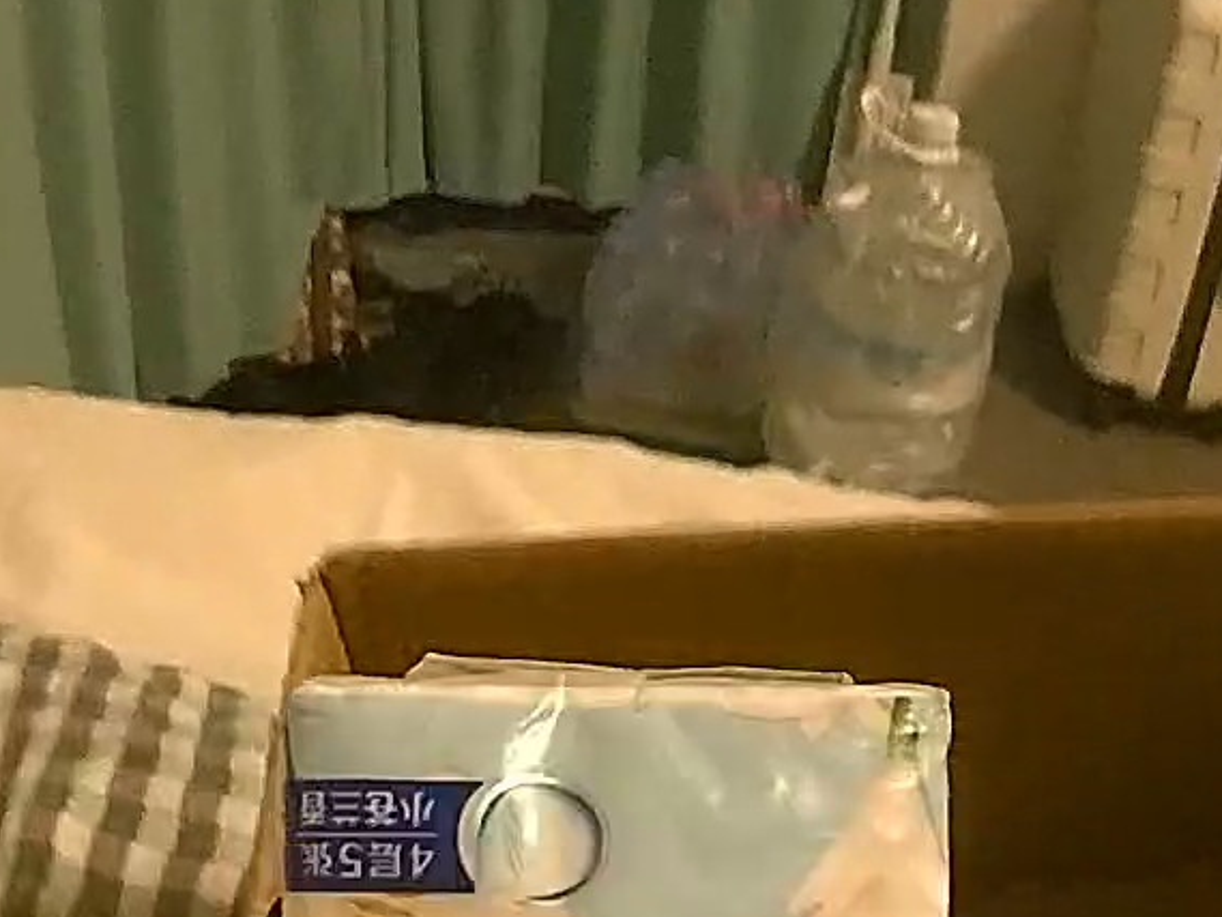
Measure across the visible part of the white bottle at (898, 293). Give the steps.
Actual size: about 24.9 cm
Edge pixels: (793, 270), (998, 316)
Apparent size = sqrt((998 - 793)^2 + (316 - 270)^2) = 210 px
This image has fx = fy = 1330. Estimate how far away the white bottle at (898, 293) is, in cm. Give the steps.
Depth = focal length * actual size / apparent size = 1330 * 24.9 / 210 = 157.7 cm
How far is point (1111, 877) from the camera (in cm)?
28.0
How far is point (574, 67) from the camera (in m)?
2.006
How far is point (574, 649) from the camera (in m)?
0.219
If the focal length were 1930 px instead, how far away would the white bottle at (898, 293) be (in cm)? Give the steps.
Depth = focal length * actual size / apparent size = 1930 * 24.9 / 210 = 228.8 cm
